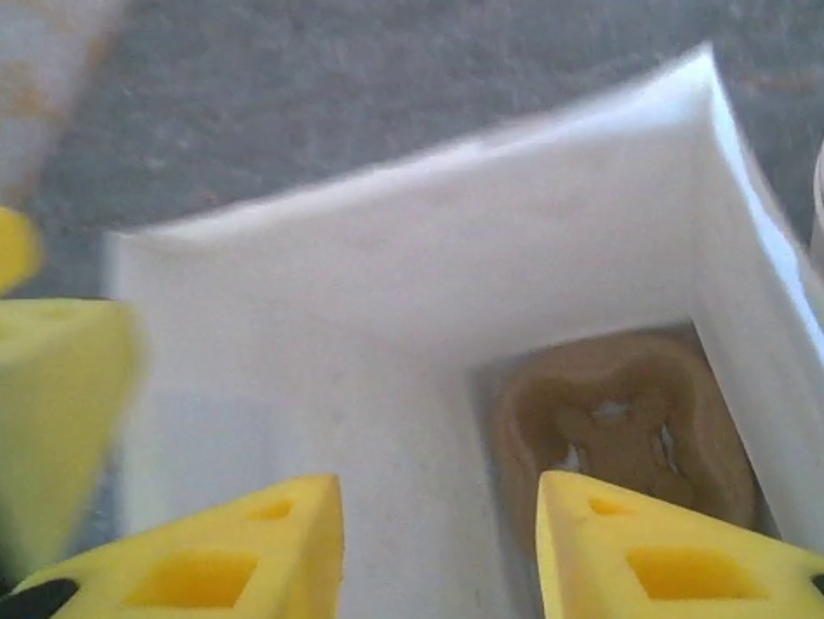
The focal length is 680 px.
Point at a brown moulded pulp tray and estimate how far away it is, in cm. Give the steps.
Location: (621, 419)
Endpoints: (493, 457), (732, 423)
Size in the image = √((732 - 493)² + (457 - 423)²) = 241 px
Physical size ≈ 10.6 cm
Distance from the camera = focal length × physical size / size in the image = 680 × 10.6 / 241 = 29.9 cm
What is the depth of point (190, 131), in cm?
50.7
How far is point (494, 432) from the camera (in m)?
0.320
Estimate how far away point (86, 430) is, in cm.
10.3
